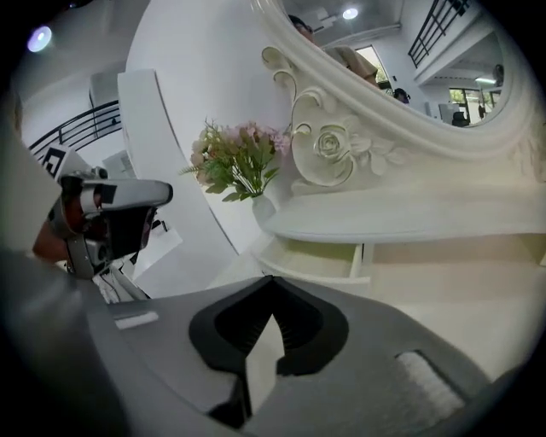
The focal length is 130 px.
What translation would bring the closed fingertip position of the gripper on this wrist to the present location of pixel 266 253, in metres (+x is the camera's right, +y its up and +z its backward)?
(-0.004, -0.013, -0.099)

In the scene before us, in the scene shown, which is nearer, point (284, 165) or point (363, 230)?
point (363, 230)

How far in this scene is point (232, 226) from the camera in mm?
700

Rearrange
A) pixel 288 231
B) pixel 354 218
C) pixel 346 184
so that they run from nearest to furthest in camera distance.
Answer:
pixel 354 218 < pixel 288 231 < pixel 346 184

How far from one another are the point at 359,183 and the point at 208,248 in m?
0.817

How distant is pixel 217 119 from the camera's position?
0.348m

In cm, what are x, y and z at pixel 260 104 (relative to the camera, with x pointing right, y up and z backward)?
(-3.1, 26.1, -25.4)

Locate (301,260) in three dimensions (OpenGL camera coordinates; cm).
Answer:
(5.1, -8.5, -22.3)

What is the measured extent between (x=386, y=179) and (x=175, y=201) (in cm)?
83.5

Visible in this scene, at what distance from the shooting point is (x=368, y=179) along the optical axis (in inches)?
7.74

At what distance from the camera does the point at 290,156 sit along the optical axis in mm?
273

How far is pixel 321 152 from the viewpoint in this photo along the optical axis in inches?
8.07

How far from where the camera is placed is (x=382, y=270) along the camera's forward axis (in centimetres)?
15.4

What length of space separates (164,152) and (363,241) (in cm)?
87.7

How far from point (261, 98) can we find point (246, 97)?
47mm

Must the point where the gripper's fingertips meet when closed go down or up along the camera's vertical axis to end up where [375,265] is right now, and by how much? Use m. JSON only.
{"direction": "down", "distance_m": 0.029}

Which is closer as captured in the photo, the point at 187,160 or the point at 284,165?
the point at 284,165

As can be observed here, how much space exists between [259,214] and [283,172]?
119 mm

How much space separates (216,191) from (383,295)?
37.6 centimetres

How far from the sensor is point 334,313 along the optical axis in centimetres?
5.3

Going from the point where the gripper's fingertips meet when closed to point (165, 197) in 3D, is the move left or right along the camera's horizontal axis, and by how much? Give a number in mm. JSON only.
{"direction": "left", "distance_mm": 111}

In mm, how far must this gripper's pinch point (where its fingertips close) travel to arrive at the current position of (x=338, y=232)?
101

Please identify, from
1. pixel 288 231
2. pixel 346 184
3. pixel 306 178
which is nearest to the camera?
pixel 288 231

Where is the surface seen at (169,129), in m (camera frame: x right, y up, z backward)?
(-0.589, 0.478, -0.533)

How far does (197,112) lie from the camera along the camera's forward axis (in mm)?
376

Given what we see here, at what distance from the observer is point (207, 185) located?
0.285 m

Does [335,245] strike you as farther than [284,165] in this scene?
No
